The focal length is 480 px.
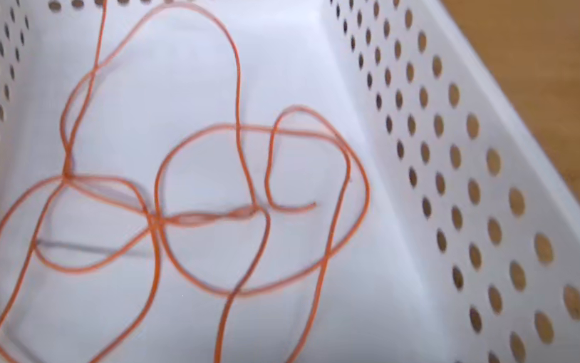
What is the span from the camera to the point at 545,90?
30.0cm

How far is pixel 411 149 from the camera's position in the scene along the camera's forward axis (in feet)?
0.727

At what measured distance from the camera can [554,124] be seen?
28.5 centimetres

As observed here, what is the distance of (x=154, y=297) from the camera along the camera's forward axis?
19.9 cm

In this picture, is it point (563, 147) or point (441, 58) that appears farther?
point (563, 147)

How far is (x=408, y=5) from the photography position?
21.0 centimetres

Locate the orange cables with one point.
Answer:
[204, 217]

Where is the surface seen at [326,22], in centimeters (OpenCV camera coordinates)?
(2.2, -9.6, 30.6)

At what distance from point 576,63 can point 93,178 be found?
0.290 meters

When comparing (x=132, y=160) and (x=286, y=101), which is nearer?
(x=132, y=160)

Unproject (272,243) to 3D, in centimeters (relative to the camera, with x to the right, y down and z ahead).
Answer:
(-0.9, 2.5, 22.0)

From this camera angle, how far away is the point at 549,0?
35.6 centimetres

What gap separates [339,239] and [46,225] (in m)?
0.134

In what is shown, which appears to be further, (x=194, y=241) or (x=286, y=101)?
(x=286, y=101)

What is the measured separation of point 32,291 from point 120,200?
5.3 cm

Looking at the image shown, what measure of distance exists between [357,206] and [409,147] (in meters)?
0.035

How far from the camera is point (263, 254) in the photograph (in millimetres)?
217

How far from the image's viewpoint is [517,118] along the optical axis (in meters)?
0.163
